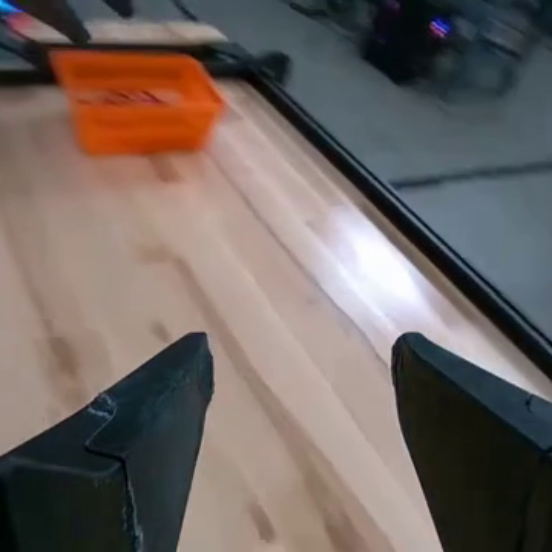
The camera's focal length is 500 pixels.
The lateral shift required before the jaws line up with the orange basket at column 128, row 112 is 14 cm left.
Relative to where the jaws point in the wrist view, the orange basket at column 128, row 112 is 3 cm up.
